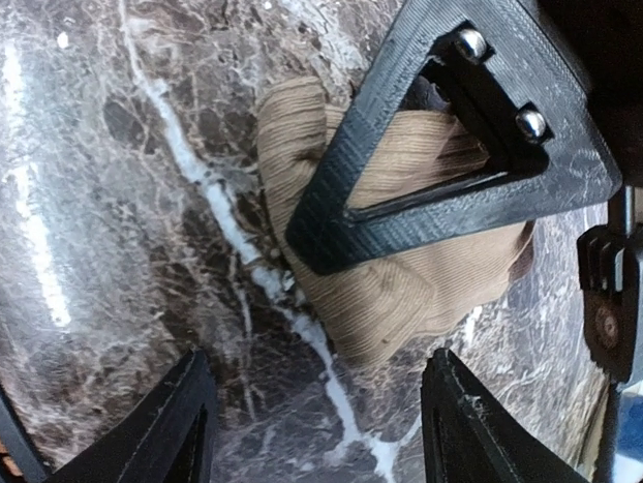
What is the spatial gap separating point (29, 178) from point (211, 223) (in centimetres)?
5.2

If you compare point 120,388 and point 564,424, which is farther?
point 564,424

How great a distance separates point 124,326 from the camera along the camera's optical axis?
0.268 ft

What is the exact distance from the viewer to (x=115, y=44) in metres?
0.08

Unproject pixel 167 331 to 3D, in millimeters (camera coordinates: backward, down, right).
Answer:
(-88, 24, -41)

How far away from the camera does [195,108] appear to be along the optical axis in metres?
0.09

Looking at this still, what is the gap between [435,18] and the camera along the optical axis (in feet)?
0.20

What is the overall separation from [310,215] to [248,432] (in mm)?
71

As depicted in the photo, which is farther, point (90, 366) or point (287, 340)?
point (287, 340)

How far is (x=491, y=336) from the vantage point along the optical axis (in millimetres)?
158

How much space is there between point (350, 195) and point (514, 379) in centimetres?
16.6

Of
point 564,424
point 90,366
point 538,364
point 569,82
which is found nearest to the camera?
point 569,82

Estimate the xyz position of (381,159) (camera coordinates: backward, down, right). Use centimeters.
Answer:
(-9.8, -2.3, 1.7)

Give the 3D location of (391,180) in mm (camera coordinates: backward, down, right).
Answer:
(-102, -18, 21)

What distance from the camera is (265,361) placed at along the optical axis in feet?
0.33

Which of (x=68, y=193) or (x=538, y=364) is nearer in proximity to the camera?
(x=68, y=193)

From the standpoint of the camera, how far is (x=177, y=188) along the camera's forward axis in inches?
3.45

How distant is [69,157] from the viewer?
0.239 feet

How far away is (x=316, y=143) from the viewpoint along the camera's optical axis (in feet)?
0.29

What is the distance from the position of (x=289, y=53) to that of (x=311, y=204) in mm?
54

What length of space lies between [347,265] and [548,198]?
0.05 meters

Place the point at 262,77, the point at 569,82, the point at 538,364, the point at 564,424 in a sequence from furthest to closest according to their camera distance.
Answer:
1. the point at 564,424
2. the point at 538,364
3. the point at 262,77
4. the point at 569,82
